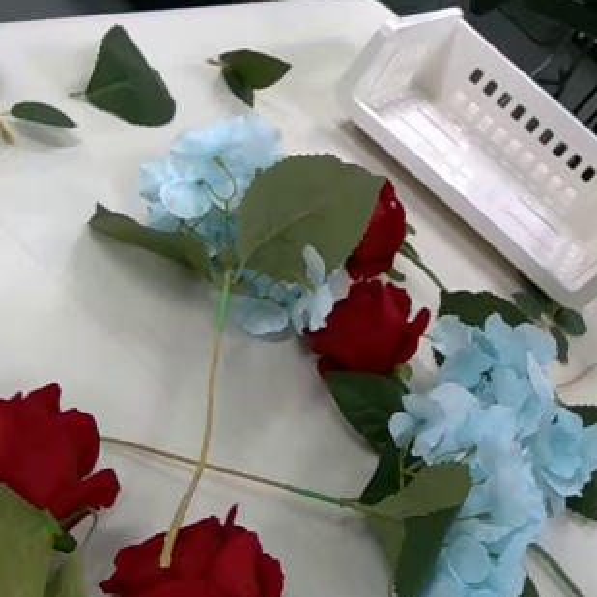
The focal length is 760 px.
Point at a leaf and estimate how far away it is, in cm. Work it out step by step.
Location: (120, 80)
Endpoints: (99, 55), (152, 124)
Apparent size = sqrt((152 - 99)^2 + (124 - 55)^2) = 87 px
Real size ≈ 6.9 cm
Distance = focal length * real size / apparent size = 760 * 6.9 / 87 = 60.3 cm
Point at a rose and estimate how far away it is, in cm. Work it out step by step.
Location: (368, 329)
Endpoints: (341, 367), (406, 294)
Apparent size = sqrt((406 - 341)^2 + (367 - 294)^2) = 98 px
Real size ≈ 7.0 cm
Distance = focal length * real size / apparent size = 760 * 7.0 / 98 = 54.3 cm
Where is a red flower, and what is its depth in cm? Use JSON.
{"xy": [217, 590], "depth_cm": 33.5}
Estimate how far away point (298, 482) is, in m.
0.479
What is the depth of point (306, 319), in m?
0.542
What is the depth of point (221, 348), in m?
0.520
